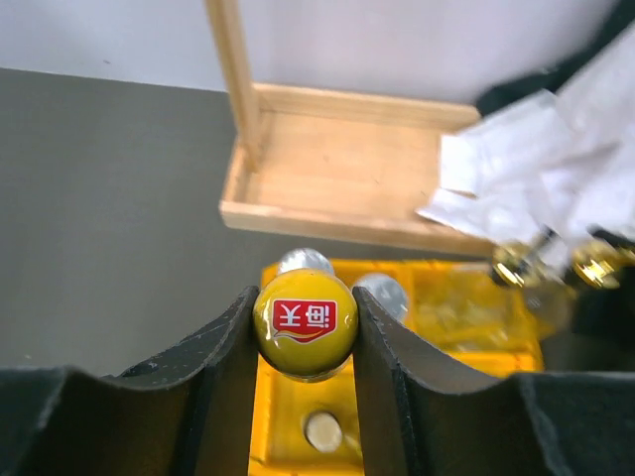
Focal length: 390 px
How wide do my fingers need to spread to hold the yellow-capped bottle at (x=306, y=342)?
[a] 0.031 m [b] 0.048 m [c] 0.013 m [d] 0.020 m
a

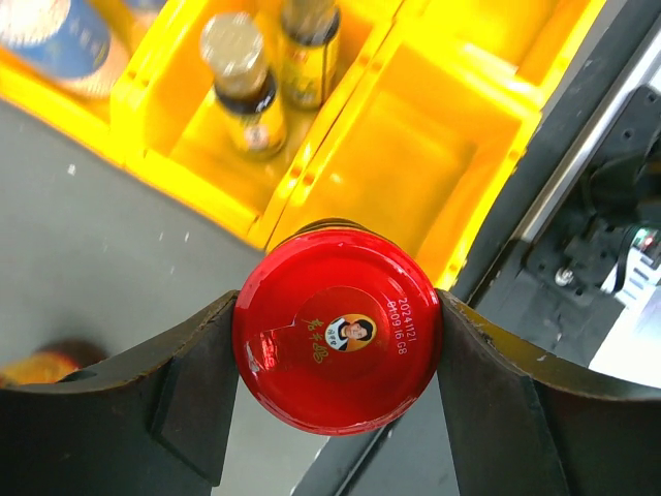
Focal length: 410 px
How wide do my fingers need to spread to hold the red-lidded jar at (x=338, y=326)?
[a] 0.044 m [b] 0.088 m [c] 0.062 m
c

